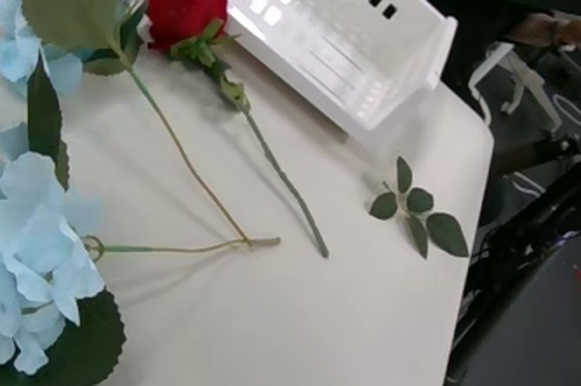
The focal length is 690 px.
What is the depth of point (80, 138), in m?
0.540
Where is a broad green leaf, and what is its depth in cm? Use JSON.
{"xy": [66, 9], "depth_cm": 47.8}
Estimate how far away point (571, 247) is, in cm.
304.5
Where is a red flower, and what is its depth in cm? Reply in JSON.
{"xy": [171, 13], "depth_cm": 64.3}
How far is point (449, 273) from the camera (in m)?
0.772
